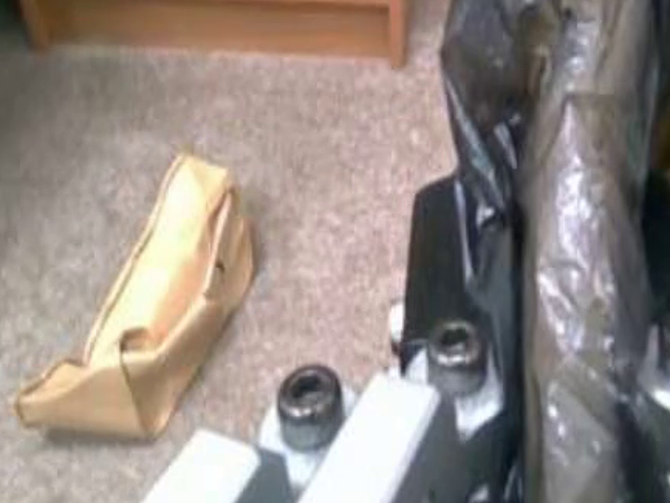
The camera is separated from the crumpled brown paper bag at (150, 302) by 559 mm.
The spot at (39, 2) sits 830 mm from the camera.
The z-distance from the camera to the spot at (505, 90) is 126 mm.
The spot at (30, 361) appears at a camera distance of 598 mm.
The segment joining the crumpled brown paper bag at (150, 302) and the spot at (36, 347) has a length of 103 mm.
Judging by eye, the spot at (36, 347) is 606 mm from the camera.
Depth comparison of the spot at (71, 256) and the spot at (242, 384): the farther is the spot at (71, 256).
Measured from the camera, the spot at (200, 358) is 577 mm away.
